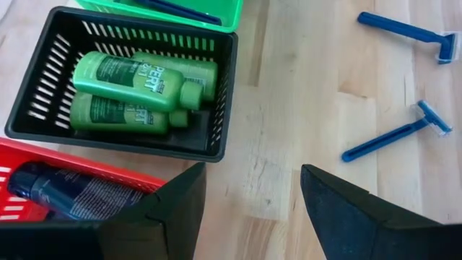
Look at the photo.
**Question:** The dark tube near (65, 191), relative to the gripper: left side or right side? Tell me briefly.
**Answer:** Left, I think.

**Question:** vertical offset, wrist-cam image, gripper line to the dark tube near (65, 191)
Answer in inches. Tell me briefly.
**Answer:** 1.9 inches down relative to the gripper axis.

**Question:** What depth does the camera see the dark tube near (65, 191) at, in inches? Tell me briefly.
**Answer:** I'd say 6.9 inches.

